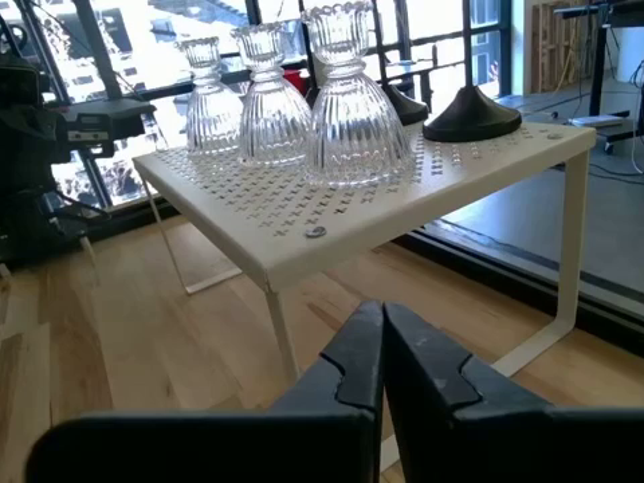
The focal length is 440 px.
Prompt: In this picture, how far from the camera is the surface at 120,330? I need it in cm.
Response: The surface at 120,330 sits about 45.1 cm away.

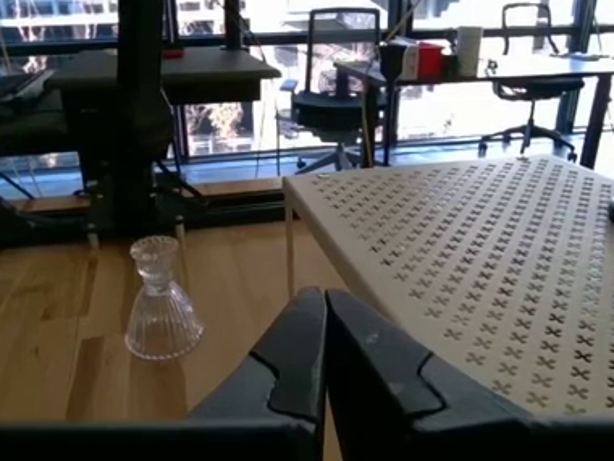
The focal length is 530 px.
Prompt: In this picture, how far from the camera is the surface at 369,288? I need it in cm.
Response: The surface at 369,288 sits about 25.0 cm away.

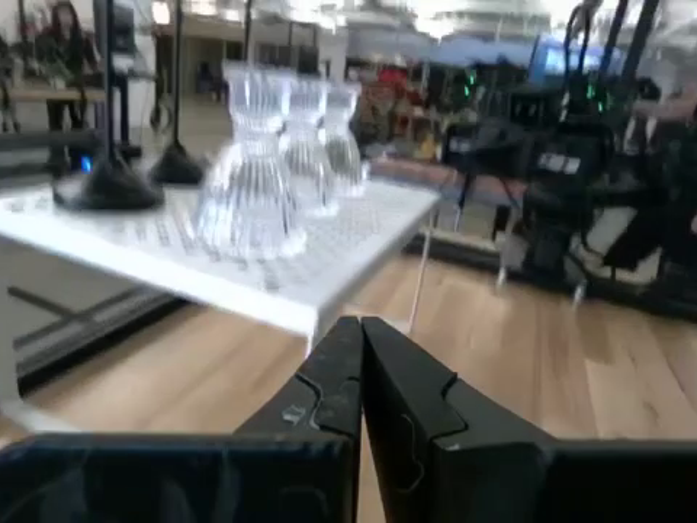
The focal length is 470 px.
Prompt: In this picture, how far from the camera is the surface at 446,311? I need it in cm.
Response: The surface at 446,311 sits about 60.6 cm away.

